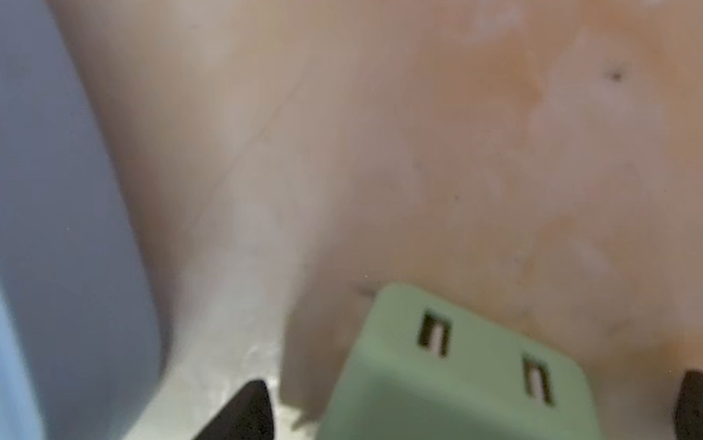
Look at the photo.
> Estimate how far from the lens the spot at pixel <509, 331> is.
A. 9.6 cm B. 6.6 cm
A
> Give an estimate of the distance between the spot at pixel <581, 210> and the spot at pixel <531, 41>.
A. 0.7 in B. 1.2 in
B
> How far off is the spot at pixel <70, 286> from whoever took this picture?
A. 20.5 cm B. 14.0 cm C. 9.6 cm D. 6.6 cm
C
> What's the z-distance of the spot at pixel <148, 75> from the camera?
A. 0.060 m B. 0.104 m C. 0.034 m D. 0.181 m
B
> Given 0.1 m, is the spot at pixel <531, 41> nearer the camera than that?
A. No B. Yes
B
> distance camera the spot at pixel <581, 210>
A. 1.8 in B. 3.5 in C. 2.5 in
B
